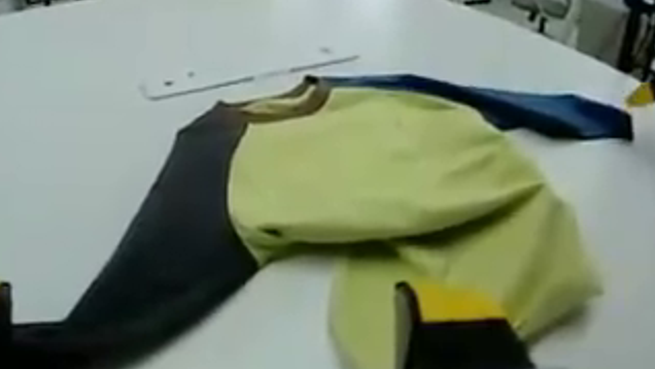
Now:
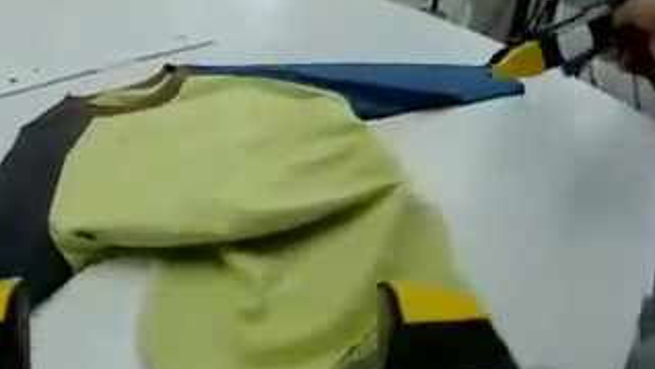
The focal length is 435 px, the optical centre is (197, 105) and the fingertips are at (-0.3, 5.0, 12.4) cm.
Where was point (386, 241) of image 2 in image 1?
[537, 237]
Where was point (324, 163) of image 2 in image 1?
[475, 168]
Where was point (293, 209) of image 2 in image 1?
[461, 207]
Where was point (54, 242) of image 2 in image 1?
[240, 238]
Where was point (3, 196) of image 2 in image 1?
[174, 196]
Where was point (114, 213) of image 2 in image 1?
[295, 212]
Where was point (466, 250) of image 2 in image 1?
[596, 250]
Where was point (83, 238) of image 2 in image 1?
[269, 234]
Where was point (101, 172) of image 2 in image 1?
[271, 174]
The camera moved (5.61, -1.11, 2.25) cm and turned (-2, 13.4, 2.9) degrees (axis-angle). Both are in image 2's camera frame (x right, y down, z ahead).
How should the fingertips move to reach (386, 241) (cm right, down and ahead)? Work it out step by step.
Same point in image 1: (537, 237)
Lens distortion: too large to triangulate
Estimated depth ≈ 22.1 cm
Right of the camera ≈ 10.7 cm
Down from the camera ≈ 7.7 cm
Offset = (right, down, depth) - fingertips = (10.7, 7.7, 22.1) - (-0.3, 5.0, 12.4) = (11.0, 2.7, 9.7) cm
Between the fingers? no
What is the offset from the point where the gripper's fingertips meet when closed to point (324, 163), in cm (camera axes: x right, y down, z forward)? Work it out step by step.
Same point in image 1: (475, 168)
Lens distortion: too large to triangulate
Estimated depth ≈ 31.5 cm
Right of the camera ≈ 9.6 cm
Down from the camera ≈ 4.4 cm
Offset = (right, down, depth) - fingertips = (9.6, 4.4, 31.5) - (-0.3, 5.0, 12.4) = (9.9, -0.6, 19.1) cm
Between the fingers? no
